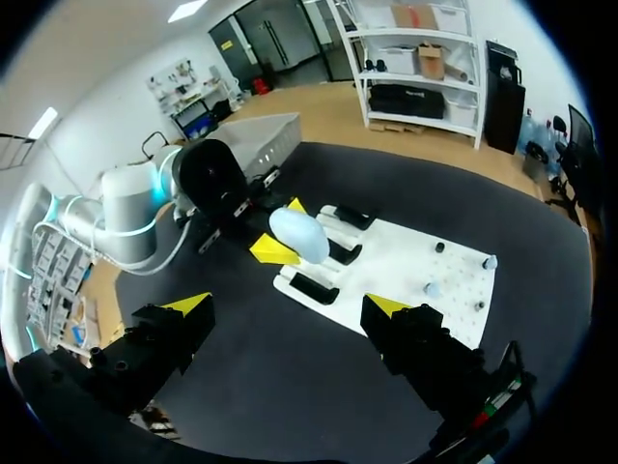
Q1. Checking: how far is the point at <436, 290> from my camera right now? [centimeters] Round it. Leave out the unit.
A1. 20

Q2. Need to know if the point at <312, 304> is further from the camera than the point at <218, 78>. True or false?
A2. false

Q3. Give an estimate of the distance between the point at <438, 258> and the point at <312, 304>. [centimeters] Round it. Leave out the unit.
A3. 18

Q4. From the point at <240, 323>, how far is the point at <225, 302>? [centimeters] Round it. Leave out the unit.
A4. 5

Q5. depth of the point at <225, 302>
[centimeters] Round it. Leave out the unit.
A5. 30

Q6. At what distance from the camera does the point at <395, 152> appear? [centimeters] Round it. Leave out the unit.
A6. 145

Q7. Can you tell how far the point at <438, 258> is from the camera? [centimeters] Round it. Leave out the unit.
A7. 22

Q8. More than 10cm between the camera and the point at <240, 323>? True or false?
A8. true

